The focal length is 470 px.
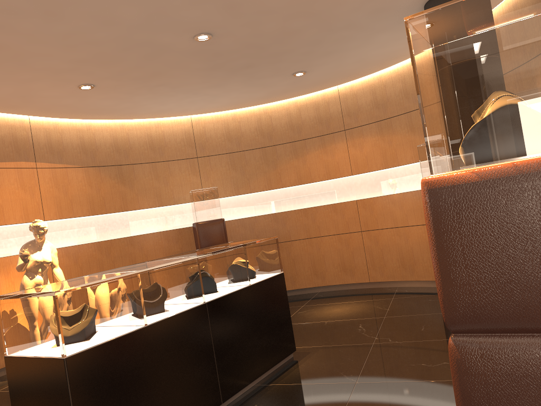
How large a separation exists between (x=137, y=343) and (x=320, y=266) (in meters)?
5.17

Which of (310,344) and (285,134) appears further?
(285,134)

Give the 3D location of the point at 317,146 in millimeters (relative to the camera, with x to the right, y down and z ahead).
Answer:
(792, -951, 7848)

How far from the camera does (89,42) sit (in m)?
4.39

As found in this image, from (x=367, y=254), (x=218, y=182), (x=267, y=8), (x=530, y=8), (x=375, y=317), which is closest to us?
(x=530, y=8)

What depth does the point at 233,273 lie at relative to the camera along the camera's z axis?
4.03m

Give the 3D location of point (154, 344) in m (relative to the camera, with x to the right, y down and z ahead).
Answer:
(-0.78, 0.95, 3.15)

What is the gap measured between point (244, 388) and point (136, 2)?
331 cm

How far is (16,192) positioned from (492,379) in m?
6.36

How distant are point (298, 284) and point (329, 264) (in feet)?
2.10

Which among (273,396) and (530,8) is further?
(273,396)

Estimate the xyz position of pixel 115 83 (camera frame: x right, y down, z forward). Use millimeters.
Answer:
(-1883, -1446, 5688)

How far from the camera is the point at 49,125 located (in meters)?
6.79

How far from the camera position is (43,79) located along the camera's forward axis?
5.16 m

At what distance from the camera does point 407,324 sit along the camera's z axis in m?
5.22

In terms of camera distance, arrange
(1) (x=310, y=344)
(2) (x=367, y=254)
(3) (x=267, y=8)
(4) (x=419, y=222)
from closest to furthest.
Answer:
(3) (x=267, y=8) → (1) (x=310, y=344) → (4) (x=419, y=222) → (2) (x=367, y=254)

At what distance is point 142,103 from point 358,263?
4166 millimetres

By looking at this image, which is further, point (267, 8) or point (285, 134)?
point (285, 134)

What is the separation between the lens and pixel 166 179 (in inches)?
309

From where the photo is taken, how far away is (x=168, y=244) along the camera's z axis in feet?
25.5

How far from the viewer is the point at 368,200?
24.5ft

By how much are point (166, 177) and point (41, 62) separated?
3.37 m

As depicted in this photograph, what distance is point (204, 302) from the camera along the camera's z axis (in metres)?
3.66
